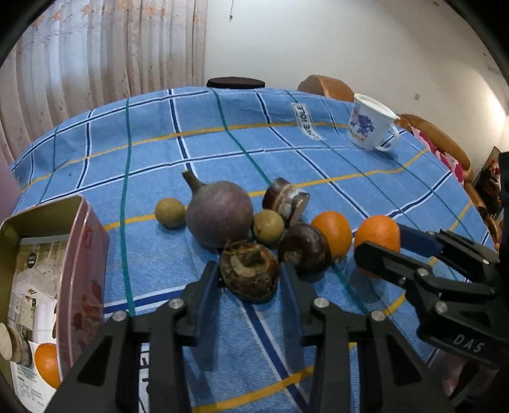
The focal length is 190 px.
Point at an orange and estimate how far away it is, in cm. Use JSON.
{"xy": [332, 233], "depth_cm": 13.3}
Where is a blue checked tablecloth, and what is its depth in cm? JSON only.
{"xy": [222, 143], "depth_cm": 26.1}
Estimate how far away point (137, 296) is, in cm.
11.2
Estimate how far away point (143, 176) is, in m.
0.20
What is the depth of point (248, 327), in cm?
10.9
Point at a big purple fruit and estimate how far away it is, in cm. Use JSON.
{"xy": [219, 214], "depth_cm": 11.9}
